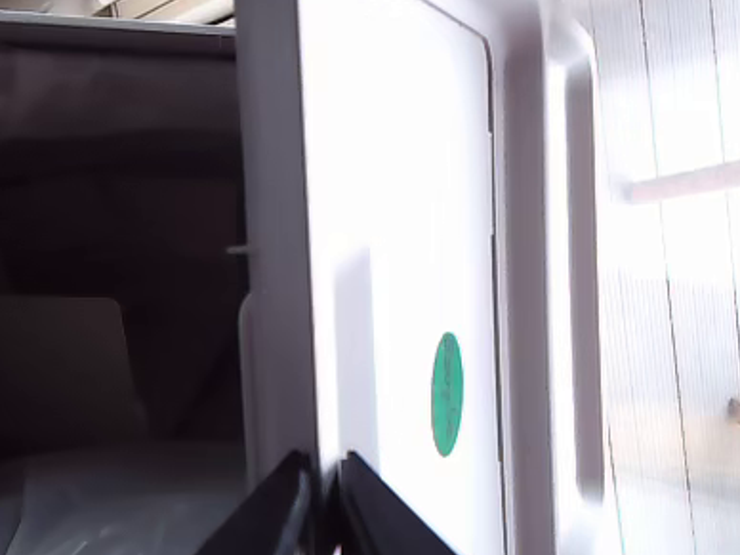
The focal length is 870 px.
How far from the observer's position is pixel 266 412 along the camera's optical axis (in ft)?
0.451

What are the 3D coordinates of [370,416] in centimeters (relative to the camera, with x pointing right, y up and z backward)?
(0.0, -3.0, -18.5)

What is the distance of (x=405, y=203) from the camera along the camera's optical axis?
0.683ft

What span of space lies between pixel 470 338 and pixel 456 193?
0.044 metres

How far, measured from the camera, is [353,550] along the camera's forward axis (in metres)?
0.106

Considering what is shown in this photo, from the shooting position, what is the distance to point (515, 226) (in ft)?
0.974

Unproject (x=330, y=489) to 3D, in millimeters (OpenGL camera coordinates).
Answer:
(-6, -30, -124)

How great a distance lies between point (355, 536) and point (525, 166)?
207 millimetres

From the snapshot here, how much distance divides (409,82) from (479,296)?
0.083m

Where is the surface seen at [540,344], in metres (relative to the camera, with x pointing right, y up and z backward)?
(0.058, -0.023, -0.300)

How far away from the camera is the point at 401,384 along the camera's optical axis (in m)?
0.204

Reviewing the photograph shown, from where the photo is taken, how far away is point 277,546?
97 millimetres

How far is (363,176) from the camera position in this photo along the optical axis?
0.601ft

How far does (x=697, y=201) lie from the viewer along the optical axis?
0.606m

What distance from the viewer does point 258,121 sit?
13.3 cm

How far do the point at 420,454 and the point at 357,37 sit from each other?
3.97 inches

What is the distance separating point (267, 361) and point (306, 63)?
0.046m
